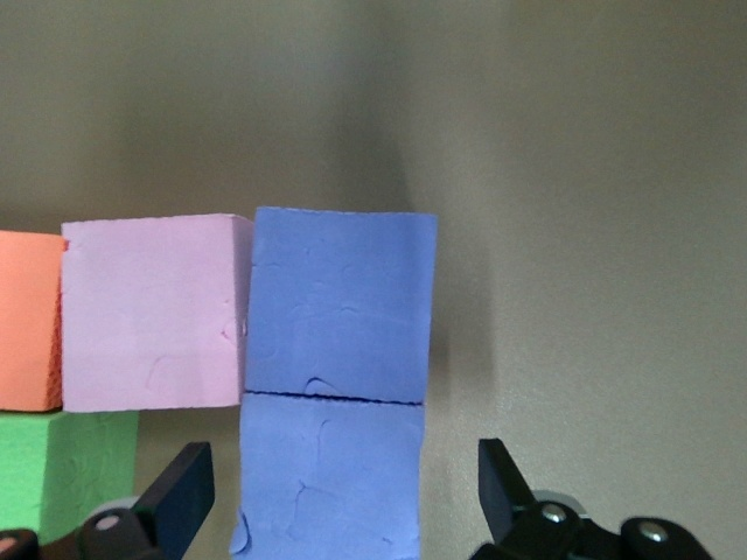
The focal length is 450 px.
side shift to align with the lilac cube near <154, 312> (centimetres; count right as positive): -6.2
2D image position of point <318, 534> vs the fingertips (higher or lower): lower
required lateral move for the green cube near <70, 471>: left
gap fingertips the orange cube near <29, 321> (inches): 4.5
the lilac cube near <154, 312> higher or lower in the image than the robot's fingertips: higher
